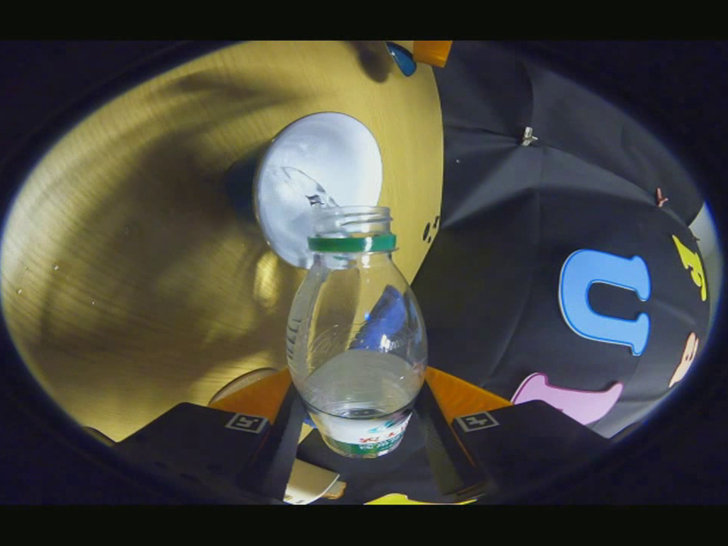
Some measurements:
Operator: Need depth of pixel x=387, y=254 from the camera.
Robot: 0.099 m.
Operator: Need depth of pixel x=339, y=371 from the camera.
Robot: 0.092 m.
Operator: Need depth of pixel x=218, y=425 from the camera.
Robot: 0.061 m.
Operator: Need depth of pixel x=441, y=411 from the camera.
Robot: 0.085 m.
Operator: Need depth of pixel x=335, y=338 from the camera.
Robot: 0.092 m.
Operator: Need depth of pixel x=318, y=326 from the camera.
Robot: 0.093 m.
